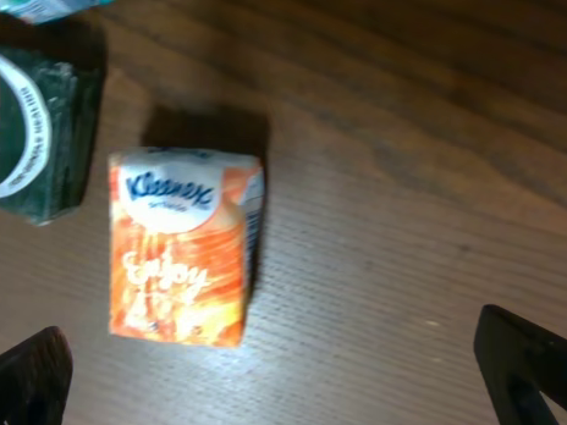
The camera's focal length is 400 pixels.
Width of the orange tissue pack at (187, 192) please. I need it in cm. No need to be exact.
I'd estimate 5 centimeters.
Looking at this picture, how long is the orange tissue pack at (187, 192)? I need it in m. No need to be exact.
About 0.07 meters.
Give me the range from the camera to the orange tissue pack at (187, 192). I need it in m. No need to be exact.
Maybe 0.14 meters.
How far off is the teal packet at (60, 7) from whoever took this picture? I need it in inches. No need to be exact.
About 5 inches from the camera.
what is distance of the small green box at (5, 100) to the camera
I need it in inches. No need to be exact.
Around 6 inches.
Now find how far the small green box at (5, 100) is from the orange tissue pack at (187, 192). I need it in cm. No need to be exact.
Approximately 8 centimeters.
